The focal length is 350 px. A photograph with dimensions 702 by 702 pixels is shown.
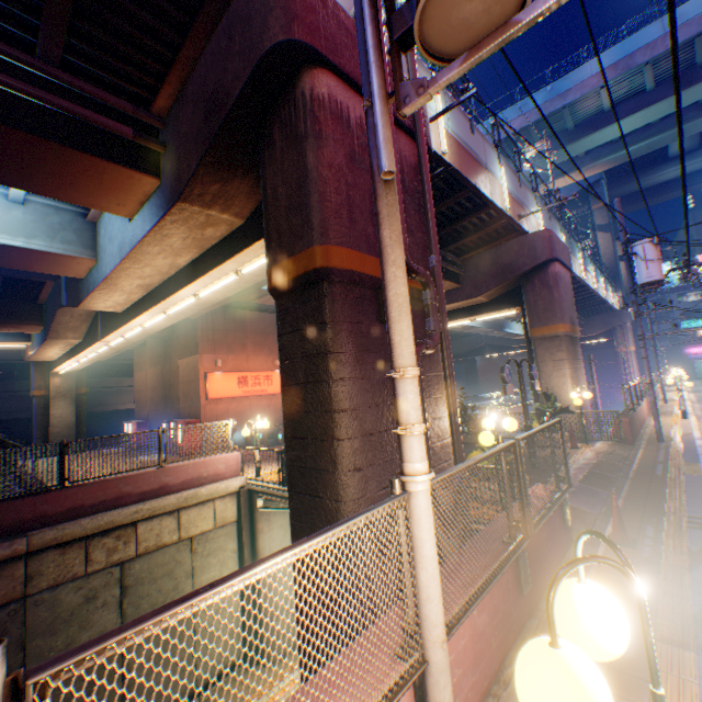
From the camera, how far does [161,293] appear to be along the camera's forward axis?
11.3m

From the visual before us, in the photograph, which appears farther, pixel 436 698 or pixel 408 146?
pixel 408 146

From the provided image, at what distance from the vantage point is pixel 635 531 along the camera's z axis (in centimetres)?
650

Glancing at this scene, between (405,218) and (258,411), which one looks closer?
(405,218)

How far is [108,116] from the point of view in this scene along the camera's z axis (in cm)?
688

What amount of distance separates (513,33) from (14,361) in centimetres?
4482

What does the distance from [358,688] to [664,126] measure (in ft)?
150

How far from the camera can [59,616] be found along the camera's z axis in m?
8.96

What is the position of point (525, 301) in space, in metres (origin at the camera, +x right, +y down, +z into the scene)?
(8.03, -2.29, 16.11)

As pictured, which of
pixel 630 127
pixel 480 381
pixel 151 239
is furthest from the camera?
pixel 480 381

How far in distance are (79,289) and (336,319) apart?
41.8ft

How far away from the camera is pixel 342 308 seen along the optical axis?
4.96m

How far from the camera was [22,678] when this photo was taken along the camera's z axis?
1175mm

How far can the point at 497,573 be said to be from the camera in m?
3.51

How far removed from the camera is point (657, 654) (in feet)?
12.1

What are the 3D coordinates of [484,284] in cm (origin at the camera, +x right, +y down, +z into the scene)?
(641, -319, 1688)

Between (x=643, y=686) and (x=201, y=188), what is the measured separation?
9124 mm

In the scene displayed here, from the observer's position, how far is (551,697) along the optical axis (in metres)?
1.07

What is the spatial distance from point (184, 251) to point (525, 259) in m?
13.8

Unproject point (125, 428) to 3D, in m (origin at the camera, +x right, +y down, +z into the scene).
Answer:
(-17.89, 6.14, 27.86)

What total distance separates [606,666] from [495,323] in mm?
34951

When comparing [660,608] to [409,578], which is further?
[660,608]

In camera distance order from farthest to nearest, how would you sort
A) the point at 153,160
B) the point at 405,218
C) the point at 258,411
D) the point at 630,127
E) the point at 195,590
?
the point at 630,127 → the point at 258,411 → the point at 153,160 → the point at 405,218 → the point at 195,590
